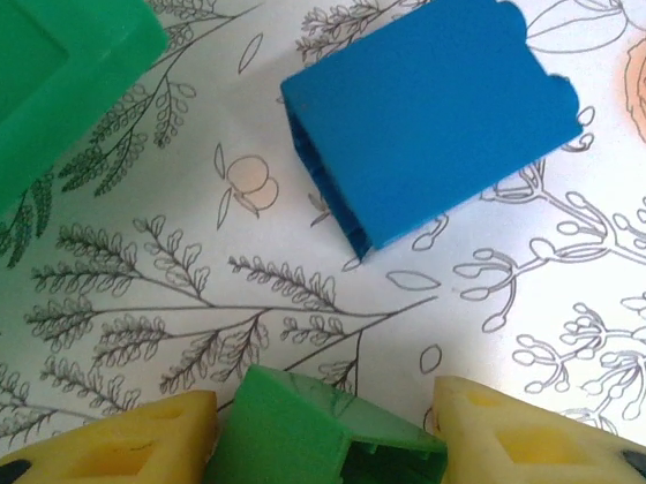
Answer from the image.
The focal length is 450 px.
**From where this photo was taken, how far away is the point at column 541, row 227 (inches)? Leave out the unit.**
4.0

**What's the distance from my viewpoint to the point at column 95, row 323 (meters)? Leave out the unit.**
0.099

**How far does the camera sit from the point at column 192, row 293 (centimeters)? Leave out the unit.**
10.0

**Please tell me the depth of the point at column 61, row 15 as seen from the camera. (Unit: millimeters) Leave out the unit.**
68

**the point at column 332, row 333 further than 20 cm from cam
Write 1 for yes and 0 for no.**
0

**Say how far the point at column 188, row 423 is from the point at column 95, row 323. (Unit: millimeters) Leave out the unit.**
40

